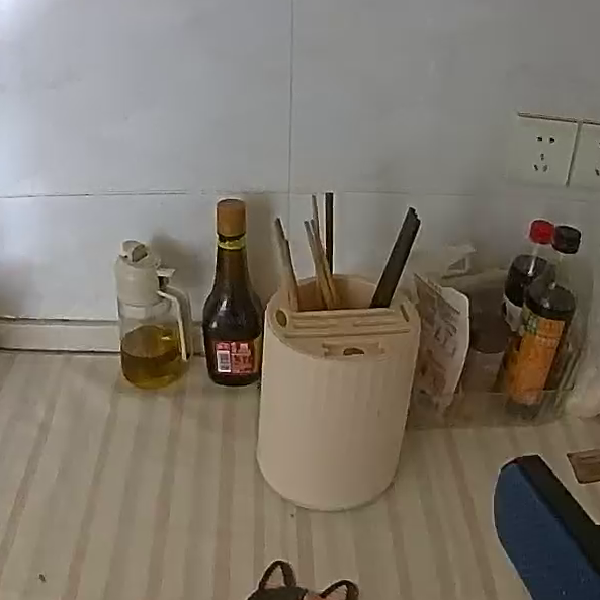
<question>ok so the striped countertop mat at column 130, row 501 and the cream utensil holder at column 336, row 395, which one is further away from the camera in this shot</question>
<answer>the striped countertop mat</answer>
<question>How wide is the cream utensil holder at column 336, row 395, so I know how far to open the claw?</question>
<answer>~14.2 centimeters</answer>
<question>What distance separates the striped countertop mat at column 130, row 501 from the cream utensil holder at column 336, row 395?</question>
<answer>~25.8 centimeters</answer>
